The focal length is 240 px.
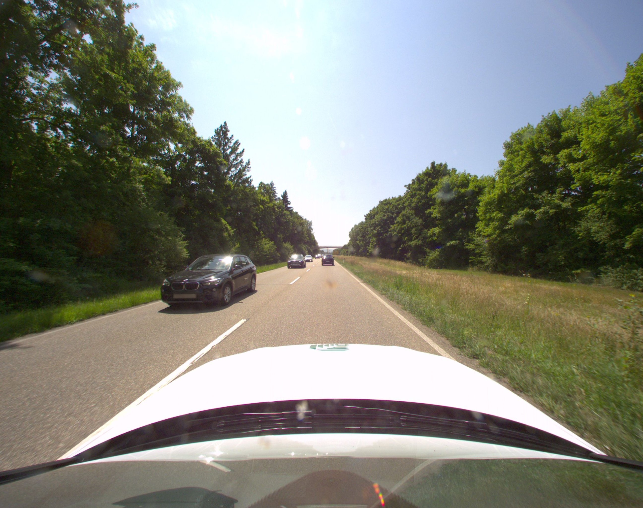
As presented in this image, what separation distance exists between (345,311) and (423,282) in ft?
17.1

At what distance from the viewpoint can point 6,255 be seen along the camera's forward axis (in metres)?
7.68

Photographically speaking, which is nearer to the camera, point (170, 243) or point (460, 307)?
point (460, 307)

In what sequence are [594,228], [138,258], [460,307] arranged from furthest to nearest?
[594,228] > [138,258] > [460,307]

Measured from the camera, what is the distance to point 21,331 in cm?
483

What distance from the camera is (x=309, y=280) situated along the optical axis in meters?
14.3

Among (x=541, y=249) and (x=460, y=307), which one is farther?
(x=541, y=249)

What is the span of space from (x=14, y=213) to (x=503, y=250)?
32.6m

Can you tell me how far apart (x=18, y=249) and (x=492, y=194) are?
98.2 ft

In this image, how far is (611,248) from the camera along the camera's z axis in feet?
48.7

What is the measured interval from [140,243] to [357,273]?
46.4 ft

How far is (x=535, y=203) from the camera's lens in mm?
19192

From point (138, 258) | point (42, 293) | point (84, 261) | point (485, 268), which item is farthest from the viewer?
point (485, 268)

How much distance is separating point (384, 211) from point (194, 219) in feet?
138

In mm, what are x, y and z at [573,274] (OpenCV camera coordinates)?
(17239, 1528, 16737)

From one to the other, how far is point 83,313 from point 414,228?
37.0m

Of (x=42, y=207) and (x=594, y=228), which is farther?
(x=594, y=228)

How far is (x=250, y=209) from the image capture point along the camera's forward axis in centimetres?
3440

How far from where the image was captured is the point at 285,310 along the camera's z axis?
21.8 ft

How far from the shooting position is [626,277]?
43.8 feet

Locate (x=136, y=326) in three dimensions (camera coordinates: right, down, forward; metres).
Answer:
(-4.24, 1.64, 5.40)

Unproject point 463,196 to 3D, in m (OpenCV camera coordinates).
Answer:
(17.23, -6.94, 30.18)

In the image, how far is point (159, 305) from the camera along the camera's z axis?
25.0ft
